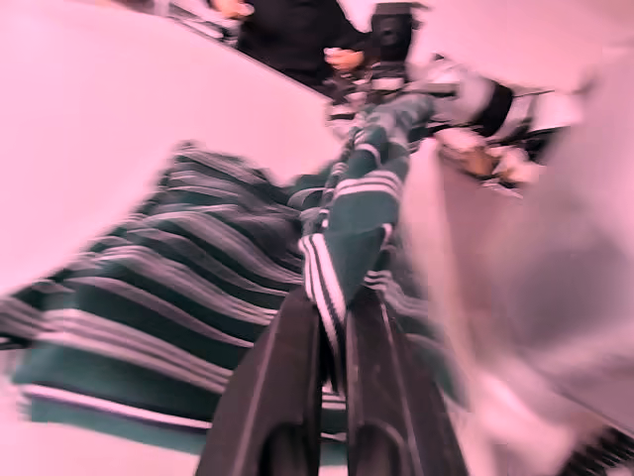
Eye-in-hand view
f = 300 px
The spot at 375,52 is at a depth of 13.6 inches.
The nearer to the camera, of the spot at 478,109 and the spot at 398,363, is the spot at 398,363.
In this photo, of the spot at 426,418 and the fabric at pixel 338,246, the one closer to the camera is the spot at 426,418.
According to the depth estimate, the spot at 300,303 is 2.8 inches from the camera.
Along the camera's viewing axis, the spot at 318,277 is 2.9 inches out.
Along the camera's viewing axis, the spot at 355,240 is 3.1 inches out.
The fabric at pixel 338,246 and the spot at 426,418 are 1.7 inches apart.
